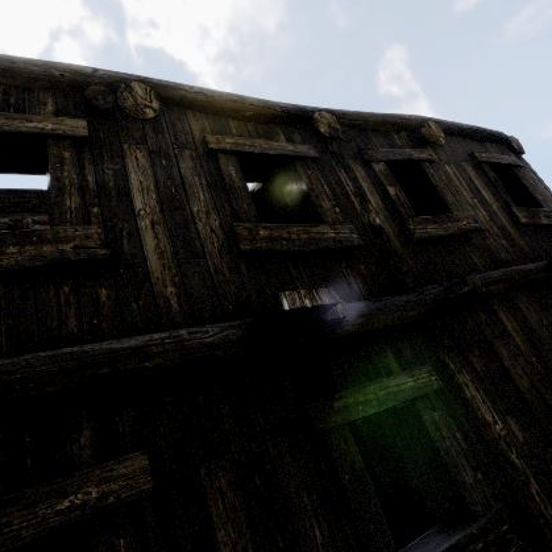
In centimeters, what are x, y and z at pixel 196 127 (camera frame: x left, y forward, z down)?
(82, 434, -155)

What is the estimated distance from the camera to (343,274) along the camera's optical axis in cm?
405

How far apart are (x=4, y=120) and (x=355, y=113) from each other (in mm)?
4019

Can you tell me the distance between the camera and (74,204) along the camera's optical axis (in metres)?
3.24

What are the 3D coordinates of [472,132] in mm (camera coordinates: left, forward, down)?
(-3395, 6852, -2479)

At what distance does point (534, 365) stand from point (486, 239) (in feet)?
5.78

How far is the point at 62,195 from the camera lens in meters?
3.24

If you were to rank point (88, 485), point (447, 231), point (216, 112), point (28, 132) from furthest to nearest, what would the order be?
1. point (447, 231)
2. point (216, 112)
3. point (28, 132)
4. point (88, 485)

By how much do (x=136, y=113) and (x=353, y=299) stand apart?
8.89ft

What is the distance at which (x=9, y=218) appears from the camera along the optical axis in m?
5.24

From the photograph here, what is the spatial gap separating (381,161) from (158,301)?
3480 millimetres

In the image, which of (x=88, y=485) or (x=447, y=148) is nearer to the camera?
(x=88, y=485)

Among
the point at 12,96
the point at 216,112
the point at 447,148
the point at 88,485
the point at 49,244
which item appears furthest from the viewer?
the point at 447,148

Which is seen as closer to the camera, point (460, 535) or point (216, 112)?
point (460, 535)

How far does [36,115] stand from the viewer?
11.4 feet

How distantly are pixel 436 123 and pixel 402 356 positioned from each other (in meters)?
4.39

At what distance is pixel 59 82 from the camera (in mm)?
3813

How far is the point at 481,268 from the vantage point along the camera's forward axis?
498cm

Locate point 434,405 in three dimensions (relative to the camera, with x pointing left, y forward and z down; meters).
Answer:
(-1.34, 3.56, 1.08)

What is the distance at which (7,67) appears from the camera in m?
3.63

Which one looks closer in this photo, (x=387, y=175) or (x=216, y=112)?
(x=216, y=112)

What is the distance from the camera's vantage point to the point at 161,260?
3328mm

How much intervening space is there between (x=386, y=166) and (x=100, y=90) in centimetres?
334
